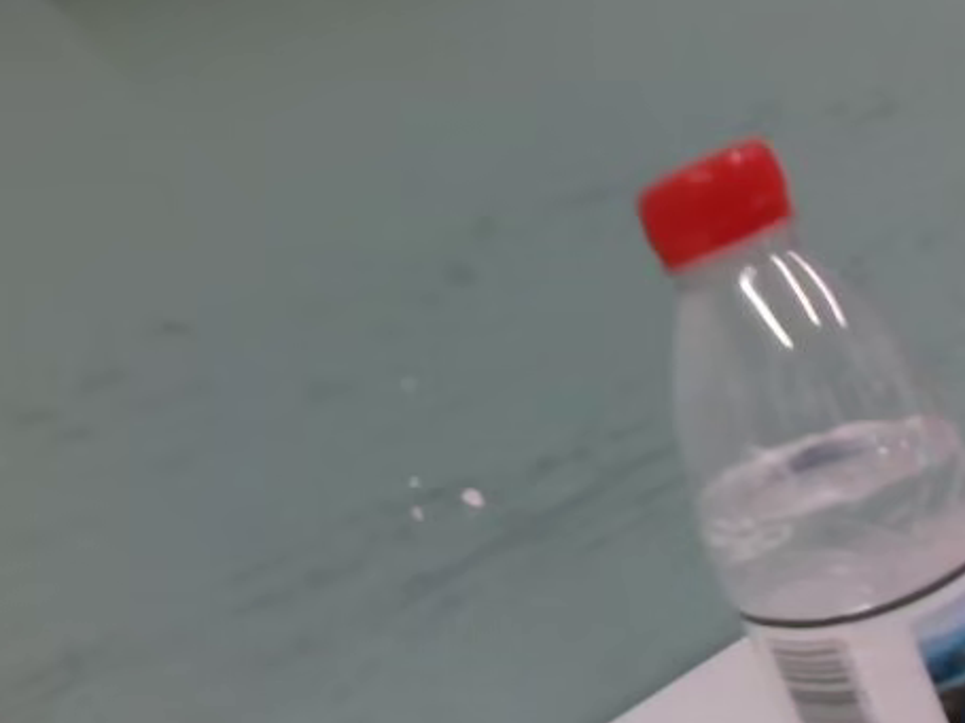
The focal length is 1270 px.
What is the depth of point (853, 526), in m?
0.278
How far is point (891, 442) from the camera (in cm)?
28.2
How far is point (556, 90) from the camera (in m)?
0.578
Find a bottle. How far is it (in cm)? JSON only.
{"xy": [855, 548], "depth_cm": 27.9}
